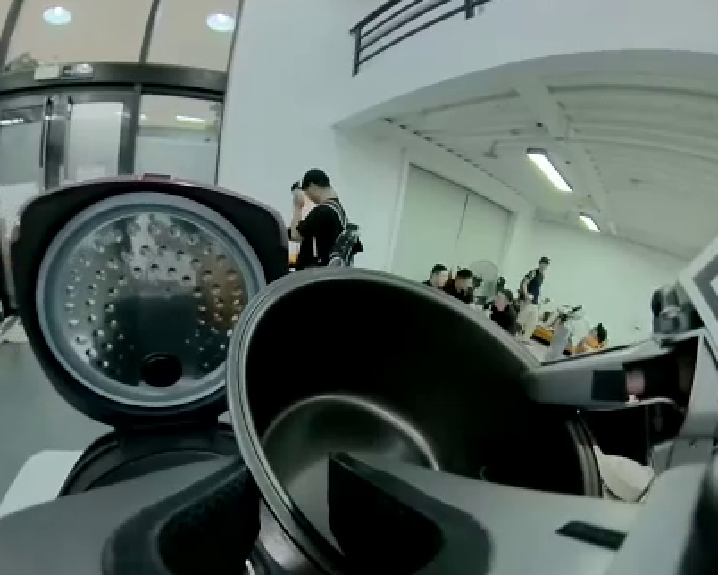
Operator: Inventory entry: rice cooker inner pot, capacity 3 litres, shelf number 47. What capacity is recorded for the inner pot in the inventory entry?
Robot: The recorded capacity is 3 litres.
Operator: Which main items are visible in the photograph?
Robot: The photograph shows a rice cooker with its lid open, a dark inner pot, gripper fingers, glass doors, ceiling lights, a railing and several people.
Operator: Along the viewing direction, how far away is the pot seen at [434, 384]?
Robot: 19.1 cm.
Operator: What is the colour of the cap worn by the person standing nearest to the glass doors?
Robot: Black
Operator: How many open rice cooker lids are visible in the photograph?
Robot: There is one open rice cooker lid visible.
